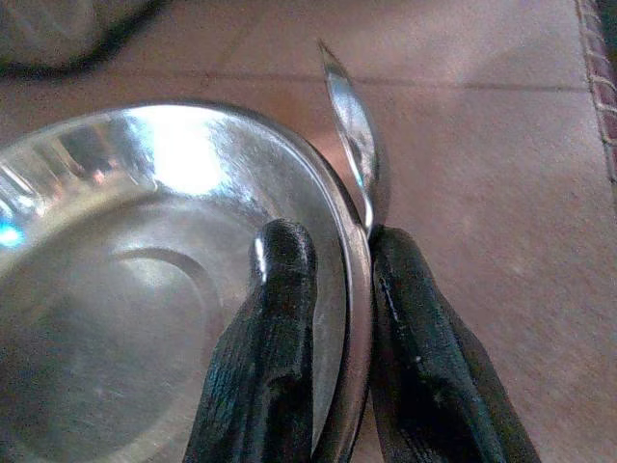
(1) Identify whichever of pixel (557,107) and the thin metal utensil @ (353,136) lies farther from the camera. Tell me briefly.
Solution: Looks like pixel (557,107).
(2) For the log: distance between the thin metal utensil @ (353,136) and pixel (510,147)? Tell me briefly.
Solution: About 7.6cm.
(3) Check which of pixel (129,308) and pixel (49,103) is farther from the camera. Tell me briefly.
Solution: Pixel (49,103).
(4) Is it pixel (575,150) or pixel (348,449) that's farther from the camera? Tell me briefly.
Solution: It would be pixel (575,150).
